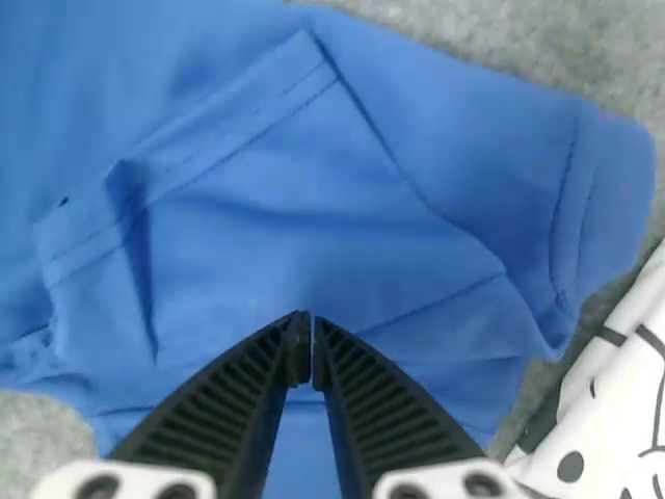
Could you check if the surface at <259, 26> is closer to the camera than 100 mm? no
What's the depth of the surface at <510, 122> in this frame? No need to be exact. 141 mm
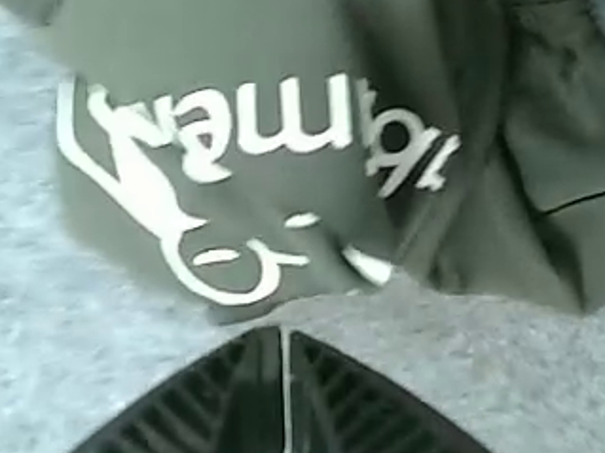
Could you check if the surface at <395, 220> is closer to the camera than 300 mm? yes
What's the depth of the surface at <505, 433> in this frame? No need to be exact. 251 mm
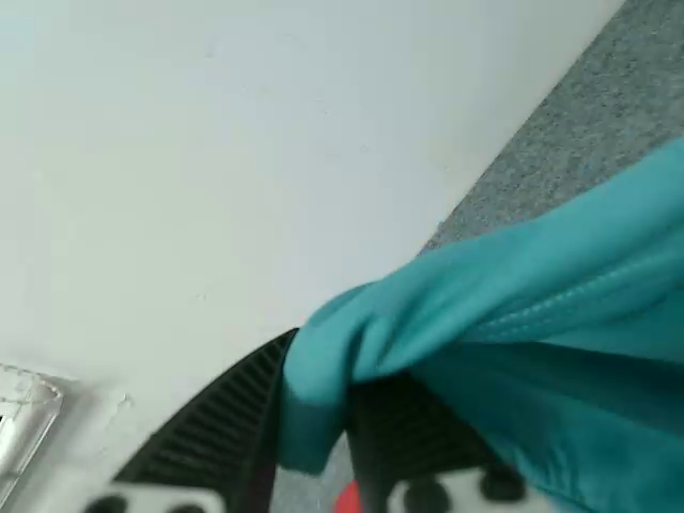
Could you check if the surface at <283, 173> is closer to the camera than 1000 mm? yes
What's the depth of the surface at <230, 305> in this frame? No need to be exact. 507 mm
